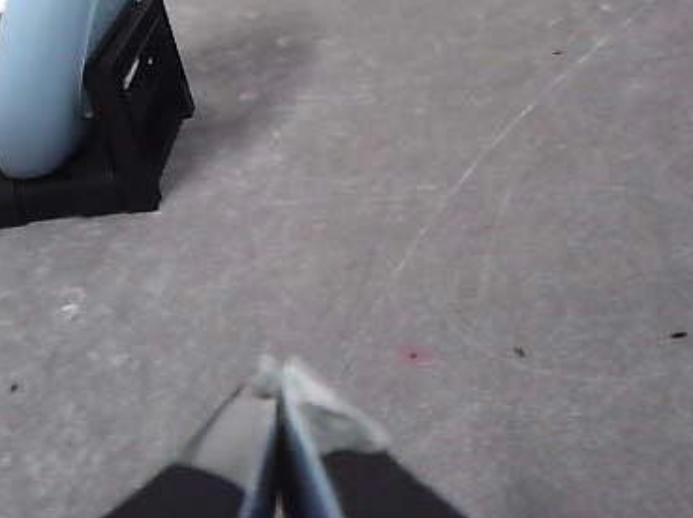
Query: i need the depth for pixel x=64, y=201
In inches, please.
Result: Roughly 17 inches.
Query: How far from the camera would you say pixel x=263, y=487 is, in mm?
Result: It's roughly 108 millimeters from the lens.
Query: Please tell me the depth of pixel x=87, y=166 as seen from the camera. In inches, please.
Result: Somewhere near 17 inches.
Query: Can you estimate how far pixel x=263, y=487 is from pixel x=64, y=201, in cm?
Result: That's roughly 35 centimeters.
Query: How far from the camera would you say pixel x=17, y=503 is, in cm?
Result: Close to 28 centimeters.
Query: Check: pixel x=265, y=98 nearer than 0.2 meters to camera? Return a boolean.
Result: False
